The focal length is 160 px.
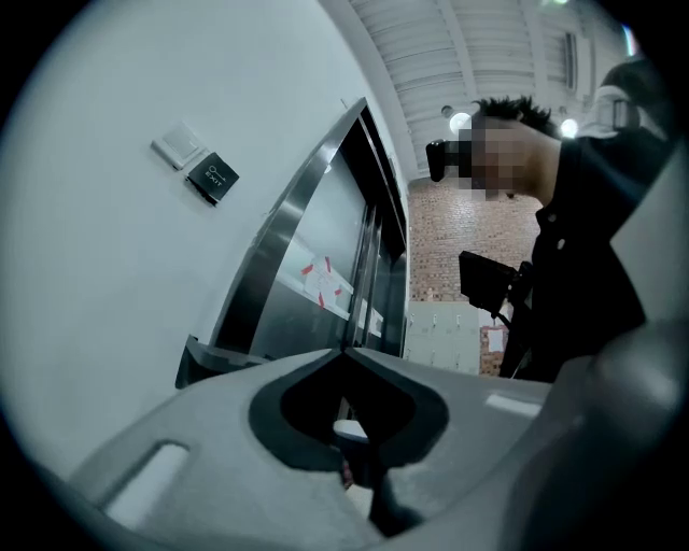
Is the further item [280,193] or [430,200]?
[430,200]

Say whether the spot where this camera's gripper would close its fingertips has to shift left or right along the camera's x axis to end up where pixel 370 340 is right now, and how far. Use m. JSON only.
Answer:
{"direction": "right", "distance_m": 0.226}

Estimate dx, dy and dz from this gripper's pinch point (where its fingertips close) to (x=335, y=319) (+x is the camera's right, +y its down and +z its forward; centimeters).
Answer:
(-8.0, 24.7, 89.3)

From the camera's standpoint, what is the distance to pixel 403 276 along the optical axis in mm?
2266

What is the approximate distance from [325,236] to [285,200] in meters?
0.567

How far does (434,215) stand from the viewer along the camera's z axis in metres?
3.263

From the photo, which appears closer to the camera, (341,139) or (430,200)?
(341,139)

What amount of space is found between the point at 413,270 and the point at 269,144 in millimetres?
2786

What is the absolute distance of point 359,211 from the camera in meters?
1.490

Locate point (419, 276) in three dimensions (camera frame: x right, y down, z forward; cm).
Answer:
(125.0, 7.3, 265.9)

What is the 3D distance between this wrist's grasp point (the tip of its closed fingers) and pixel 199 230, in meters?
0.360

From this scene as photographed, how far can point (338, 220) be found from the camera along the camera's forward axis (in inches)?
44.46

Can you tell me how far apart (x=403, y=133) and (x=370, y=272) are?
4184 mm

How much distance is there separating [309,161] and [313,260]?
0.489 meters

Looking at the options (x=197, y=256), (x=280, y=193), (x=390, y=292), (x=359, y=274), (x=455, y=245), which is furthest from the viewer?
(x=455, y=245)

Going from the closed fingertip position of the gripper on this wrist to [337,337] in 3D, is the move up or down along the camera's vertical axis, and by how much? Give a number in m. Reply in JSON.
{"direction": "down", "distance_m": 0.372}

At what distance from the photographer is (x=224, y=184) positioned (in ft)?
0.935

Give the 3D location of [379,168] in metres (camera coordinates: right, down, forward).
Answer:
(0.322, -1.019, 1.425)

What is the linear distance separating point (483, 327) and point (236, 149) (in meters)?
2.822

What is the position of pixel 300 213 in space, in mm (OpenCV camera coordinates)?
(-137, -174, 460)

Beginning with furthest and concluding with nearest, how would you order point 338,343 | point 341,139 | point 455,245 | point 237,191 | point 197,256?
point 455,245, point 338,343, point 341,139, point 237,191, point 197,256

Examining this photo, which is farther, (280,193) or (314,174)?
(314,174)

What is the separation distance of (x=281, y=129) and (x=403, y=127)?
4.511 m

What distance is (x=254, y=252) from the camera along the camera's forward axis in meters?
0.326

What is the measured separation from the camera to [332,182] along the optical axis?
1.088m

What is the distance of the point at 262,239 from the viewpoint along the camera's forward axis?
34.2 centimetres

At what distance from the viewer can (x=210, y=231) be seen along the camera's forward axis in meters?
0.274
